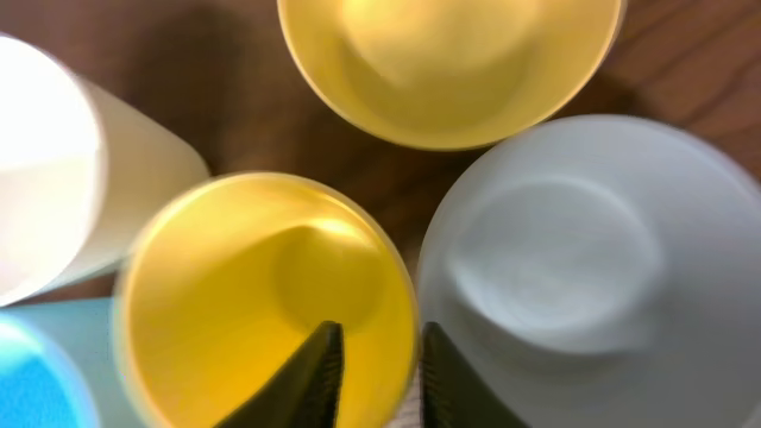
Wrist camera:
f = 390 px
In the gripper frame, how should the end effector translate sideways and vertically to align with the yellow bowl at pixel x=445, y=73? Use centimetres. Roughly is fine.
right by 3 centimetres; up by 6 centimetres
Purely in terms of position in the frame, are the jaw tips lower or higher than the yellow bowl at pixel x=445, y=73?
lower
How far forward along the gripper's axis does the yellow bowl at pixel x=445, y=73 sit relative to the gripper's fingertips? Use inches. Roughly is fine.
5 inches
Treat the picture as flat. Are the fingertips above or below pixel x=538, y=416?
above
